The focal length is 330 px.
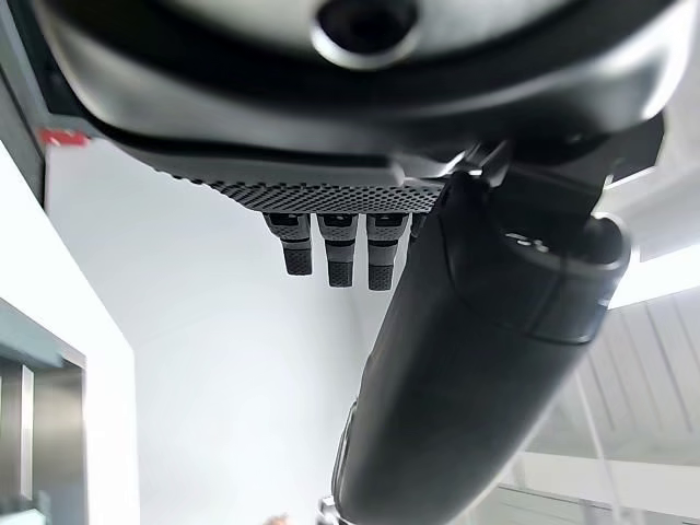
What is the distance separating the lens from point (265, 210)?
9.7 centimetres

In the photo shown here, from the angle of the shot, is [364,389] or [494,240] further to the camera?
[364,389]

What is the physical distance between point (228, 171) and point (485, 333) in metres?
0.06

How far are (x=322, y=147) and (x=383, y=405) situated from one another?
58 mm

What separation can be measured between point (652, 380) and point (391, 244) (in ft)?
9.19

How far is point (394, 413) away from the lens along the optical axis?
0.07m

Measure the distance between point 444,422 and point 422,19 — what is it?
0.07 metres

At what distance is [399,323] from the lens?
75mm

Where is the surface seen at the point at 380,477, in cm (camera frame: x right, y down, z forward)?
(0.4, 5.2, 8.4)

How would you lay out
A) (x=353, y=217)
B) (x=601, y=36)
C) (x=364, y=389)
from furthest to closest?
1. (x=353, y=217)
2. (x=364, y=389)
3. (x=601, y=36)

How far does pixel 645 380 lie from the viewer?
2170 millimetres

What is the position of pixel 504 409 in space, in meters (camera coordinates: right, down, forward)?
(0.029, 0.028, 0.068)

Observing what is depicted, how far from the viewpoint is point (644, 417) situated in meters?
2.16

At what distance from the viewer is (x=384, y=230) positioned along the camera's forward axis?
0.14 metres

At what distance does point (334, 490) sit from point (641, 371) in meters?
2.86

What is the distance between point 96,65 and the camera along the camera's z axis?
0.159 ft

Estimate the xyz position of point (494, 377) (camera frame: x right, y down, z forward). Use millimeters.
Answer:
(26, 20, 65)

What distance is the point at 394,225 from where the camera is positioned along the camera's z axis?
0.14 m

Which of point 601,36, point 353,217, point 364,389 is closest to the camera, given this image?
point 601,36

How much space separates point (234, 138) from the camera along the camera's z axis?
5.8 cm

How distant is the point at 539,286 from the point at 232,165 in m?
0.06

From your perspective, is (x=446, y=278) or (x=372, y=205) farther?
(x=372, y=205)

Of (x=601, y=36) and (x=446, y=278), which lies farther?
(x=446, y=278)
